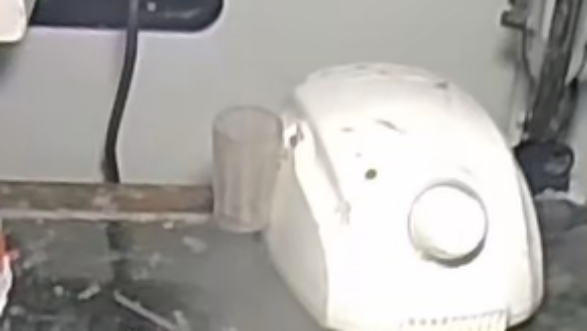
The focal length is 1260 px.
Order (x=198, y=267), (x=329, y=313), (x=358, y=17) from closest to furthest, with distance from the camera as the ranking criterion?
(x=329, y=313) → (x=198, y=267) → (x=358, y=17)

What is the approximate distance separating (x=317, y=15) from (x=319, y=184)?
0.461ft

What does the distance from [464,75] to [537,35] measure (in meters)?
0.074

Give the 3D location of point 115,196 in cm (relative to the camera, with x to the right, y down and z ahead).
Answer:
(-8.9, 1.6, 63.6)

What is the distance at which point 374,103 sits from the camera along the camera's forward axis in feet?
1.823

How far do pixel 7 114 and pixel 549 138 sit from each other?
280mm

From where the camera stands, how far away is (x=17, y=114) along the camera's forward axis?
66.3cm

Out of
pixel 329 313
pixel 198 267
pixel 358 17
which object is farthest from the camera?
pixel 358 17

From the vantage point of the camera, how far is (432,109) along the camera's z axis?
21.81 inches

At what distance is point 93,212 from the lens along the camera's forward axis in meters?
0.623

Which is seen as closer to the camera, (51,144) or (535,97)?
(535,97)

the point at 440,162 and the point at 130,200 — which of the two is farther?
the point at 130,200

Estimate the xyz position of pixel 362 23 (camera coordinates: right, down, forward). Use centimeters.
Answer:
(3.6, -7.4, 64.9)

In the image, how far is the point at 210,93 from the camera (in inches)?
25.83

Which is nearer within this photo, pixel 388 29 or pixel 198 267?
pixel 198 267

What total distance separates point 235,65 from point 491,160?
17.1 cm

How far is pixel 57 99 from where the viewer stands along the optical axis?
26.12 inches

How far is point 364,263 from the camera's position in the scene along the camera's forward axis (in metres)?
0.517

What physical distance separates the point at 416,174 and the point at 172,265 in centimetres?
12.8

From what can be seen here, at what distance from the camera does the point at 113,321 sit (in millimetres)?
532

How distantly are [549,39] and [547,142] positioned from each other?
0.197 feet

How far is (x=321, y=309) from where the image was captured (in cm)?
52.7

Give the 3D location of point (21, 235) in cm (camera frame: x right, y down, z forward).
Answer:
(-12.7, 3.3, 59.2)
